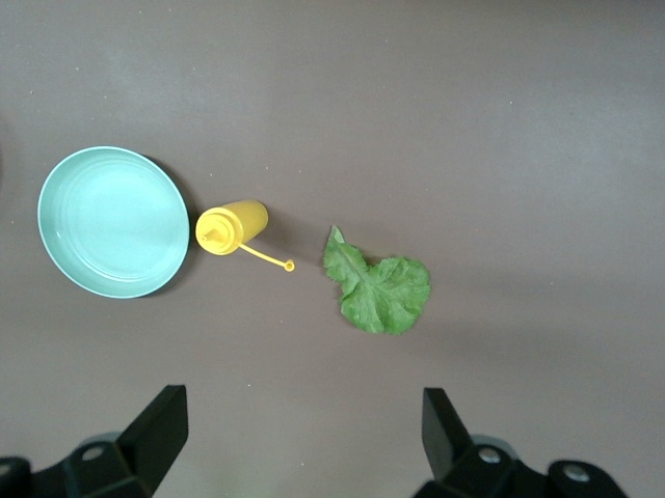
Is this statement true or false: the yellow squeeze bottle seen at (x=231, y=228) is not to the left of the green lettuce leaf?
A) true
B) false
B) false
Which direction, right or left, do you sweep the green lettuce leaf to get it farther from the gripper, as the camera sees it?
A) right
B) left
A) right
